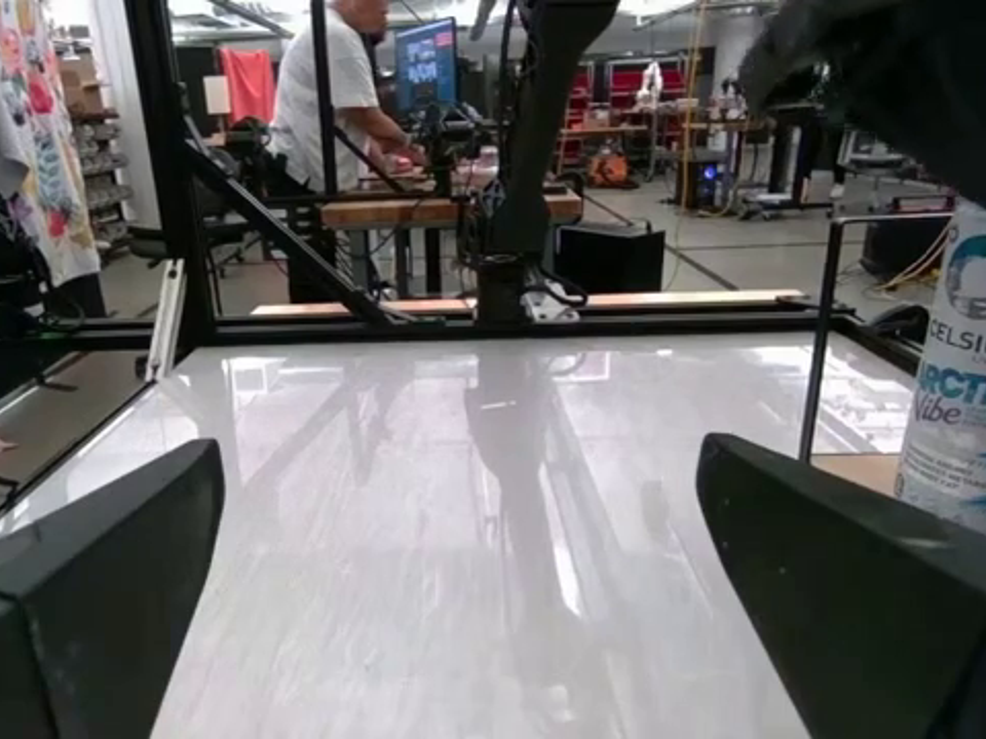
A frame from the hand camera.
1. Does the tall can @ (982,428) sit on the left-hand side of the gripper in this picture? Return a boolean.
False
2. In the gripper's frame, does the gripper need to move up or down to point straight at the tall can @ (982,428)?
Down
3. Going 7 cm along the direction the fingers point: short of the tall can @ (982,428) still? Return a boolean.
True
